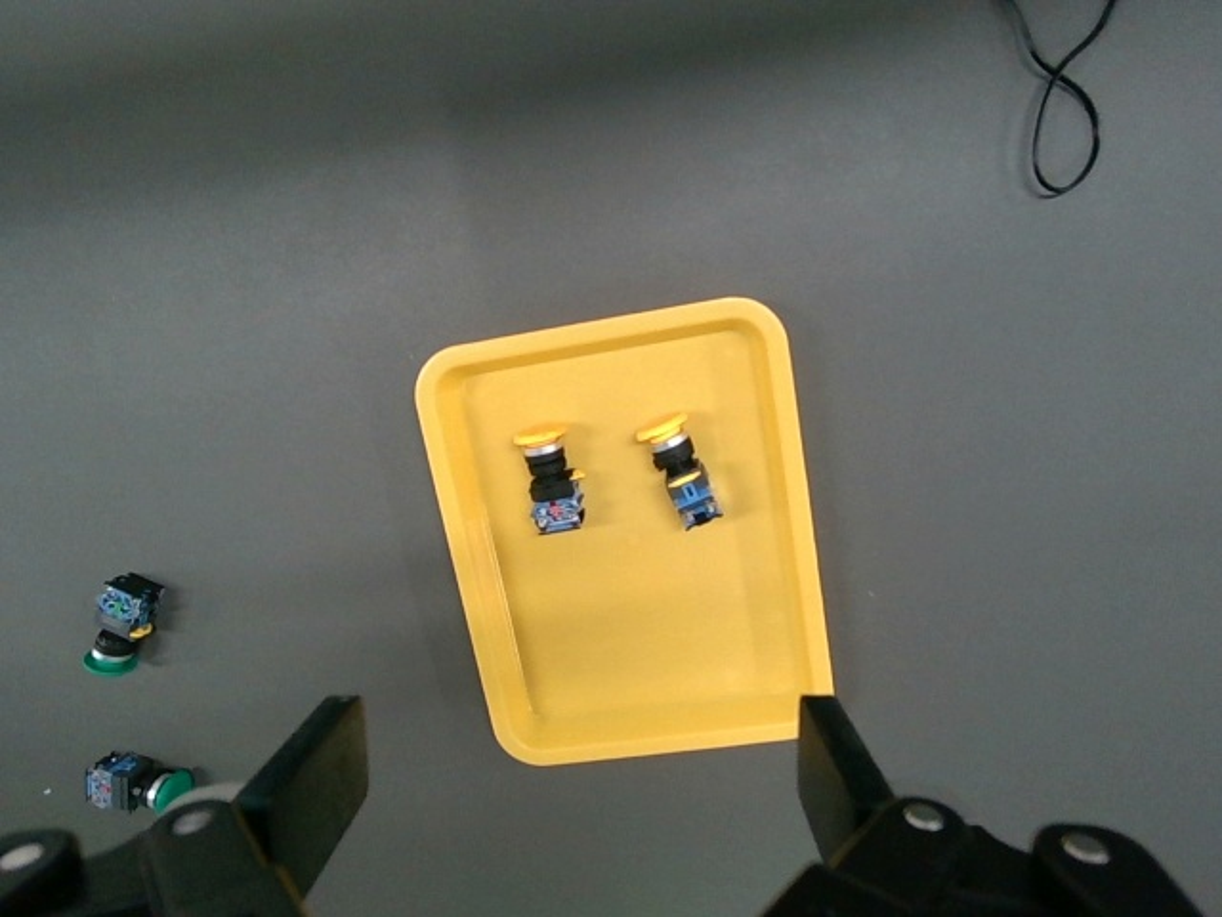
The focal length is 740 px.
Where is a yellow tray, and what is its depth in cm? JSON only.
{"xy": [634, 635], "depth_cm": 58.4}
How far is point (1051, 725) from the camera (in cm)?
56.7
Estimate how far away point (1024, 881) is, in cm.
9.8
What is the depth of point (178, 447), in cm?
59.2
